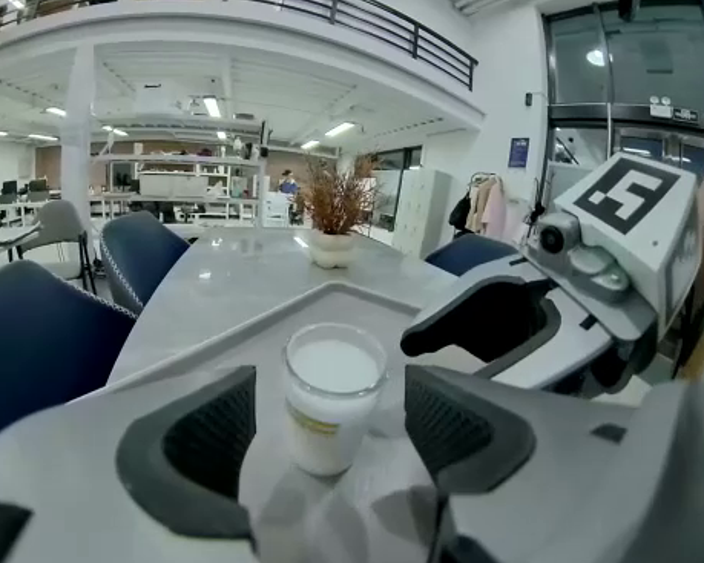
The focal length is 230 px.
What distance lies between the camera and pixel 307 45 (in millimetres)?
1705

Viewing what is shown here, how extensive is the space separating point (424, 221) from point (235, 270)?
4019 mm

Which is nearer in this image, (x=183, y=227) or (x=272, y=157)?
(x=183, y=227)

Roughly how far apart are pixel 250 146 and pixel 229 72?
146.2 cm

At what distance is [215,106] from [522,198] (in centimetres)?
494.4

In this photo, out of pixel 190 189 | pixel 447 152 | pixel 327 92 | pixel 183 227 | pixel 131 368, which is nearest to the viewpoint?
pixel 131 368

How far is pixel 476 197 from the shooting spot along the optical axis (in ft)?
9.618

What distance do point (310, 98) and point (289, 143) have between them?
1.922m

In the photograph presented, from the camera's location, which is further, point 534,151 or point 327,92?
point 327,92

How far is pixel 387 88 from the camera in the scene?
237.2cm

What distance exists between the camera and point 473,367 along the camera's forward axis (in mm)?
255

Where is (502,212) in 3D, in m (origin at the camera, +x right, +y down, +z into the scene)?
(2.129, -0.926, 2.884)

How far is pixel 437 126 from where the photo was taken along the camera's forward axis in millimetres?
3615

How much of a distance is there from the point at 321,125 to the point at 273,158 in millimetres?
1385

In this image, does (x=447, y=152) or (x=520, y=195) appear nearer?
(x=520, y=195)

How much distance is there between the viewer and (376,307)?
1.150 ft

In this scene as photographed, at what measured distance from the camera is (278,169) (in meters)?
4.919

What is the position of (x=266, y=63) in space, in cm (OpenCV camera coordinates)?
(-108.8, -283.8, 213.8)

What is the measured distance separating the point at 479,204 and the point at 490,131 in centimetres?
141.3

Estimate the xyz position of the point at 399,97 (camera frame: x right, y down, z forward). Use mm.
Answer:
(700, -2506, 2595)

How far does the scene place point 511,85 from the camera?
243.9cm

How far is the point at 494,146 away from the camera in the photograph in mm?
2981

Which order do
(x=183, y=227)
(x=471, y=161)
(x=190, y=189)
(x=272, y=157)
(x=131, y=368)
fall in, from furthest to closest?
(x=272, y=157) > (x=471, y=161) > (x=183, y=227) > (x=190, y=189) > (x=131, y=368)
